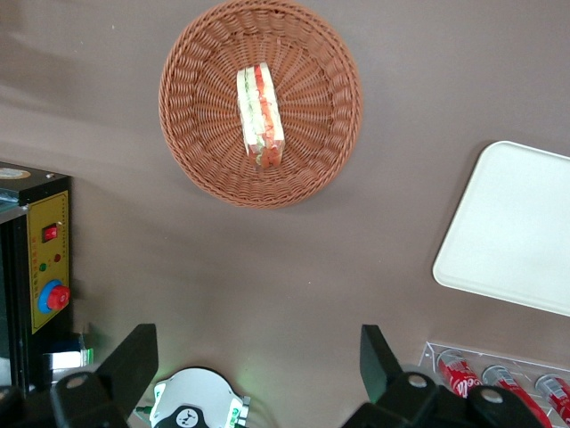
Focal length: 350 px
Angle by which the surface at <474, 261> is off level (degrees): 0 deg
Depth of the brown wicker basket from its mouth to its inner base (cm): 4.5 cm
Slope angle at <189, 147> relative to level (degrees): 64 deg
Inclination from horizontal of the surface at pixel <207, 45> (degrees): 62 deg
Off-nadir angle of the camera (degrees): 18 deg
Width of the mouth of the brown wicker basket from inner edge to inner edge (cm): 27.4 cm
